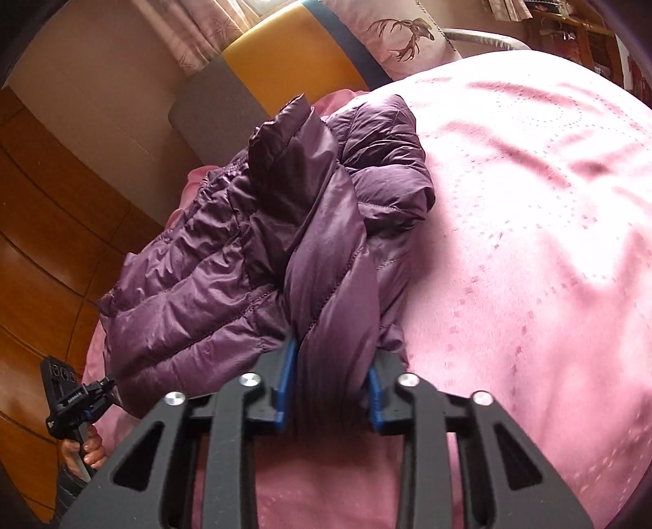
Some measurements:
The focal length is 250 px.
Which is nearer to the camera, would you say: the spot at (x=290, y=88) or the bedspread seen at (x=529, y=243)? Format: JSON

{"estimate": "bedspread seen at (x=529, y=243)"}

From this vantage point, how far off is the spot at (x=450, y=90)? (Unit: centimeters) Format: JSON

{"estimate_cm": 22.5}

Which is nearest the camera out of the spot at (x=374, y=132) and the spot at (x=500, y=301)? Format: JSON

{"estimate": "spot at (x=500, y=301)"}

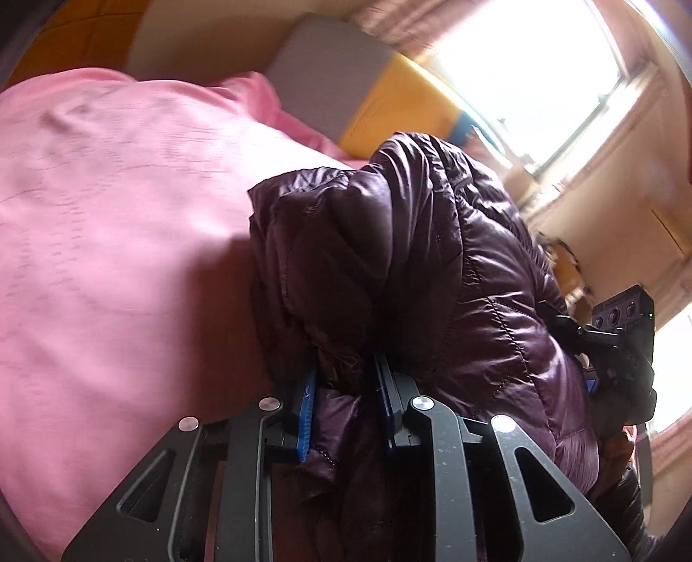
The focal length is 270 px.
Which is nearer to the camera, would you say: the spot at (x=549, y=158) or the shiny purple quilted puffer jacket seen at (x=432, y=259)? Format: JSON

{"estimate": "shiny purple quilted puffer jacket seen at (x=432, y=259)"}

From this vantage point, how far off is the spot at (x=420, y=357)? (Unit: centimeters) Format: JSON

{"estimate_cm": 10.5}

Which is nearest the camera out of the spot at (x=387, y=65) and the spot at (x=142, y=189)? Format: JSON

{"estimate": "spot at (x=142, y=189)"}

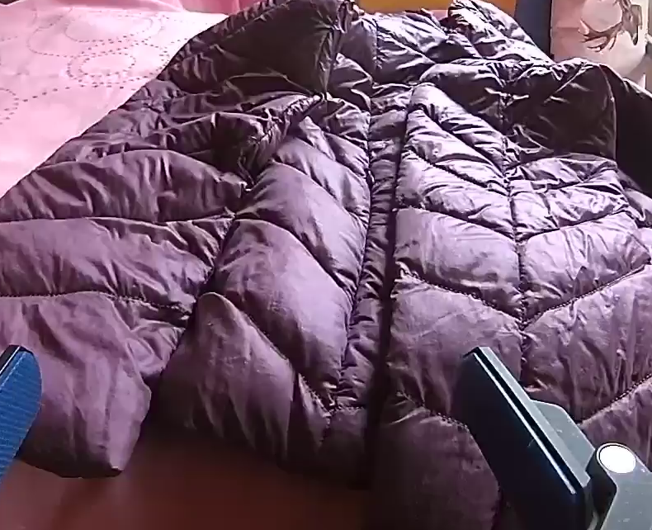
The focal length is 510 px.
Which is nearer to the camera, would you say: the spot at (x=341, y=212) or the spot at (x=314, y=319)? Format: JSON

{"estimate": "spot at (x=314, y=319)"}

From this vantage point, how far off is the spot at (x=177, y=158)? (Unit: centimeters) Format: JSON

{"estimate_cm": 27.3}

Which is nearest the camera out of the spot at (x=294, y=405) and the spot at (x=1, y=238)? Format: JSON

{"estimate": "spot at (x=294, y=405)"}

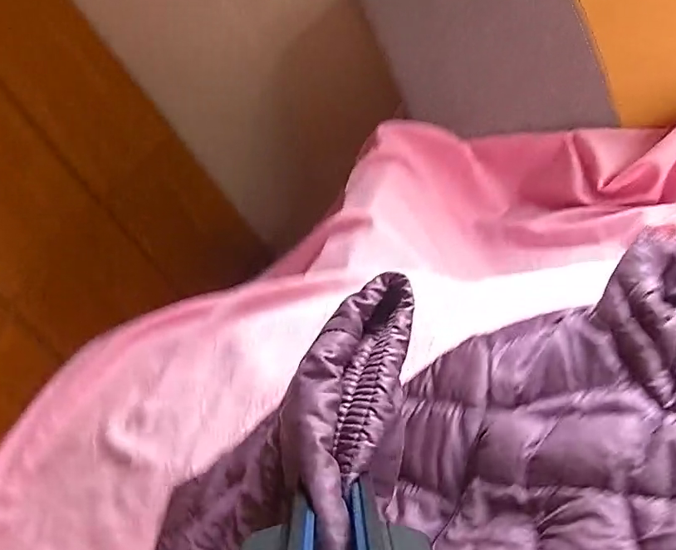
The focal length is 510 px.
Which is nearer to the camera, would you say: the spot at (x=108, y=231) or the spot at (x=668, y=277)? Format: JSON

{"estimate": "spot at (x=668, y=277)"}

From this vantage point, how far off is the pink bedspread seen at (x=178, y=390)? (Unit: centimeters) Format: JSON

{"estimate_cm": 53.9}

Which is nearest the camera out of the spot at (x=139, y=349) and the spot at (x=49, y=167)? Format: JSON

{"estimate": "spot at (x=139, y=349)"}

